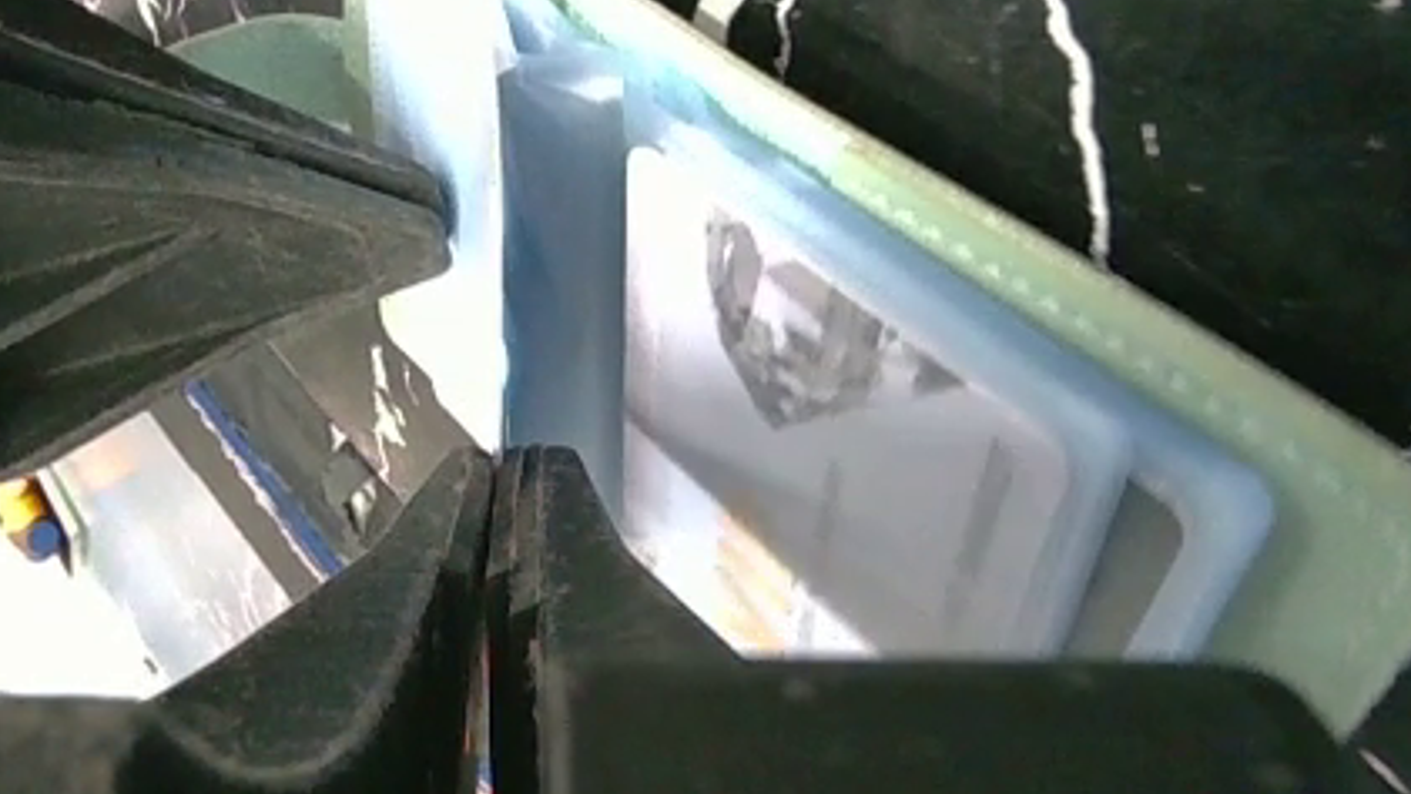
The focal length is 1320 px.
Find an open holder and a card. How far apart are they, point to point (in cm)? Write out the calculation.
Open holder: at (1007, 470), depth ~ 11.6 cm
Card: at (564, 252), depth ~ 15.0 cm
Difference in the image plane ~ 4.4 cm
Depth difference = 15.0 - 11.6 = 3.4 cm
Total distance = sqrt(difference in the image plane**2 + depth difference**2) = sqrt(4.4**2 + 3.4**2) = 5.6 cm
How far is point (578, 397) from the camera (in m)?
0.16
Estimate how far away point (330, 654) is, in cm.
8.3
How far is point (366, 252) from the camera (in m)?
0.19
